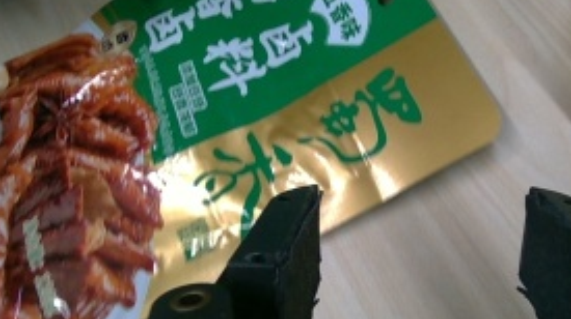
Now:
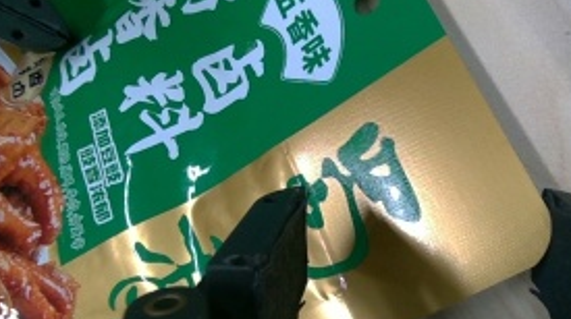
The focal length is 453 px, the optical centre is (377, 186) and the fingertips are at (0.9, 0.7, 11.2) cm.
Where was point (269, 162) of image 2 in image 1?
[316, 95]
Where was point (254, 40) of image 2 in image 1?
[305, 20]
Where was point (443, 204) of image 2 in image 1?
[437, 111]
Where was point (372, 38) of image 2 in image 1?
[389, 19]
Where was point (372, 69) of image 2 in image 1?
[389, 37]
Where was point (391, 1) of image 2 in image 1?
out of view
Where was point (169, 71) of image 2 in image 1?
[242, 37]
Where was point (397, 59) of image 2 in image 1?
[406, 30]
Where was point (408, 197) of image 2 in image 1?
[413, 110]
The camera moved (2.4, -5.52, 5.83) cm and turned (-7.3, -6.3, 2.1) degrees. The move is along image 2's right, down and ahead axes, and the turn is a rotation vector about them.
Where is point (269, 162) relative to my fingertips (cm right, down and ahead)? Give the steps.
Same point in image 1: (316, 95)
Lens distortion: small
Corrected for the turn = (316, 95) rotated by (7.3, 6.3, -2.1) degrees = (361, 36)
Shift in y = 36 - 162 = -126 px
Pixels from centre = 36 - 186 = -150 px
Depth = (focal length * move down - pixels from centre * move ahead) / shift = (453 * (-5.52) - (-150) * 5.83) / (-126) = (-2500.56 - (-874.5)) / (-126) = -1626.06 / (-126) = 12.9 cm
Right of the camera = (x - centre x) * depth / focal length = (269 - 377) * 12.9 / 453 = -3.1 cm
Down from the camera = (y - centre y) * depth / focal length = (162 - 186) * 12.9 / 453 = -0.7 cm
Offset = (right, down, depth) - fingertips = (-3.1, -0.7, 12.9) - (0.9, 0.7, 11.2) = (-4.0, -1.4, 1.7) cm
Would closing now pinch that exact spot? no
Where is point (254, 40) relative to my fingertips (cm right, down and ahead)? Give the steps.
Same point in image 1: (305, 20)
Lens distortion: small
Corrected for the turn = (305, 20) rotated by (7.3, 6.3, -2.1) degrees = (345, -44)
Shift in x = 345 - 254 = 91 px
Pixels from centre = 345 - 377 = -32 px
Depth = (focal length * move right - pixels from centre * move ahead) / shift = (453 * 2.4 - (-32) * 5.83) / 91 = (1087.2 - (-186.56)) / 91 = 1273.76 / 91 = 14.0 cm
Right of the camera = (x - centre x) * depth / focal length = (254 - 377) * 14.0 / 453 = -3.8 cm
Down from the camera = (y - centre y) * depth / focal length = (40 - 186) * 14.0 / 453 = -4.5 cm
Offset = (right, down, depth) - fingertips = (-3.8, -4.5, 14.0) - (0.9, 0.7, 11.2) = (-4.7, -5.2, 2.8) cm
Would closing now pinch that exact spot? no
